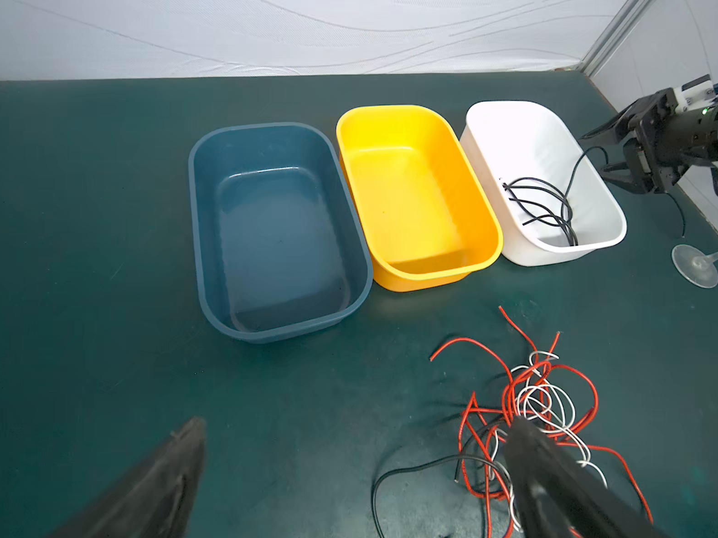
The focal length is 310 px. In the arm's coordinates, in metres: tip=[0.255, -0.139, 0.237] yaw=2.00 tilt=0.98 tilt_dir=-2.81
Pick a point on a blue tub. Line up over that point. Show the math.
Blue tub: pixel (281, 249)
Spot straight below the gripper: (316, 443)
Gap right in the picture ~ -0.052 m
Gap up in the picture ~ 0.194 m
Picture right, in the arm's axes = (cos(yaw), sin(yaw)) = (cos(2.00), sin(2.00)) = (-0.416, 0.909)
Picture up, in the arm's axes = (-sin(yaw), cos(yaw)) = (-0.909, -0.416)
Move = gap right * picture right + gap up * picture up = -0.052 * (-0.416, 0.909) + 0.194 * (-0.909, -0.416) = (-0.155, -0.128) m
Goal = tip + move = (0.255, -0.139) + (-0.155, -0.128) = (0.100, -0.267) m
Distance to move = sqrt((-0.155)**2 + (-0.128)**2) = 0.201 m
Lined up already (within 0.02 m)? 0.201 >= 0.02, so no
